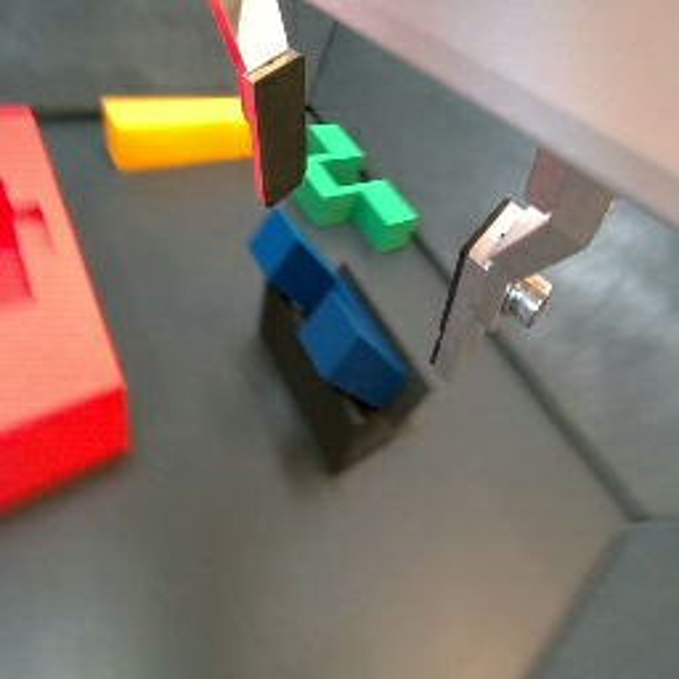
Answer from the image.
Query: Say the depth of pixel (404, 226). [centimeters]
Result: 46.8
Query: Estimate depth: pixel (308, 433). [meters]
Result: 0.313
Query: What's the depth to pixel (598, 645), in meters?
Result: 0.263
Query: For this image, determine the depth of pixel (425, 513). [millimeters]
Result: 305
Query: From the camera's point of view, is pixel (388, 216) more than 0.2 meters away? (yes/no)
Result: yes
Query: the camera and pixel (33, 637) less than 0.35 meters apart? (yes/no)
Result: yes
